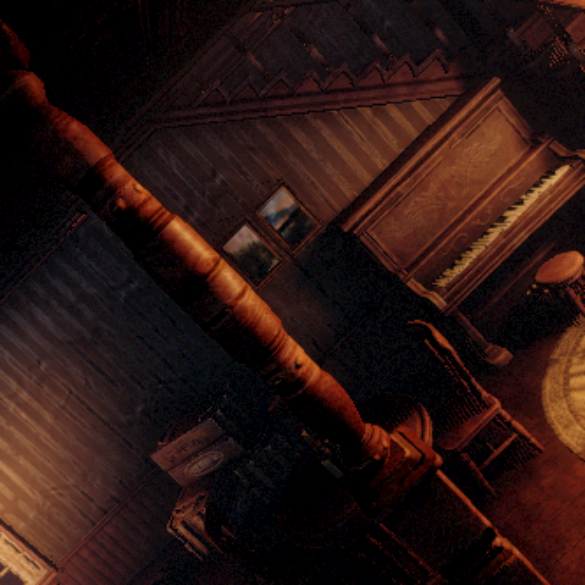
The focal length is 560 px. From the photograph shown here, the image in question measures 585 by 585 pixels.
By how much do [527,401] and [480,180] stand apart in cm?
213

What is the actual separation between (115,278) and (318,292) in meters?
2.60

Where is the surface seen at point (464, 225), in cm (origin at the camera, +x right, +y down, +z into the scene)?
(155, -62, 553)

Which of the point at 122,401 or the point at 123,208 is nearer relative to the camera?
the point at 123,208

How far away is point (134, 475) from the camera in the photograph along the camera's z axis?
7173mm

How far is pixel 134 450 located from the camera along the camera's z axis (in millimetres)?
7133

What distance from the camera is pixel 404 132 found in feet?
19.9

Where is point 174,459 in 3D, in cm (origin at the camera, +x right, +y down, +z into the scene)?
(-139, 194, 637)

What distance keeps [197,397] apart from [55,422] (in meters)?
1.86

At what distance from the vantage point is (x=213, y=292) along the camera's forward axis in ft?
6.81

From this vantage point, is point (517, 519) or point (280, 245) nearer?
point (517, 519)

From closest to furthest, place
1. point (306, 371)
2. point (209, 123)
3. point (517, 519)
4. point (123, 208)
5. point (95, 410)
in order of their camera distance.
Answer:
point (123, 208)
point (306, 371)
point (517, 519)
point (209, 123)
point (95, 410)

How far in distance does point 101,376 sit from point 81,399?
392 mm

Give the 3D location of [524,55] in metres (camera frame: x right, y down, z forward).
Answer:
(2.16, -2.26, 5.78)

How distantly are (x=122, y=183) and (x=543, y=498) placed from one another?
3503 mm

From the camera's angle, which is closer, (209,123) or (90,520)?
(209,123)

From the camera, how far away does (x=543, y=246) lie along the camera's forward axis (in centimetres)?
592

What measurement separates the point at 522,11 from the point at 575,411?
448 cm

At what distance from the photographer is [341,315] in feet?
20.2

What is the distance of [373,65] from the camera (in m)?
5.79

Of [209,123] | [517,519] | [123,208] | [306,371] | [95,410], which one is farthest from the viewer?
[95,410]

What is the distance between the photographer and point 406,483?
2289 mm

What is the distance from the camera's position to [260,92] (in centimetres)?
557
